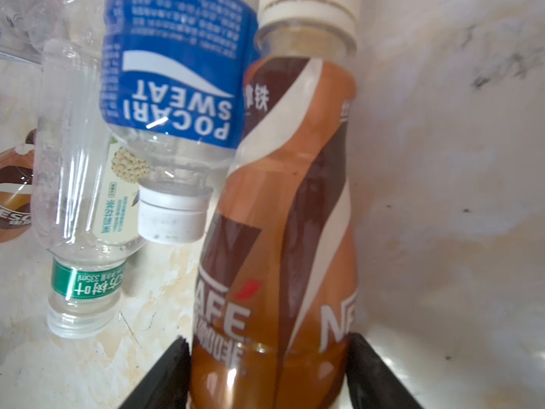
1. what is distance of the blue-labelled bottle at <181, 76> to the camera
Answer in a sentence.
It's 8 centimeters away.
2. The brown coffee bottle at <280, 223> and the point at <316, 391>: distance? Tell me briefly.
Straight line: 5 centimeters.
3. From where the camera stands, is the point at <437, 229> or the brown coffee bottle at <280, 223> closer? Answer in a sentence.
That's the brown coffee bottle at <280, 223>.
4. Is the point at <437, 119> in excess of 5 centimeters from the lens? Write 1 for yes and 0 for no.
1
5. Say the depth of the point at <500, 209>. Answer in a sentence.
Its depth is about 9 centimeters.
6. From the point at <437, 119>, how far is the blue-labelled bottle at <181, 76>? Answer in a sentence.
The distance is about 9 centimeters.
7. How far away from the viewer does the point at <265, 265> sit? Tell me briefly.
7 centimeters or so.
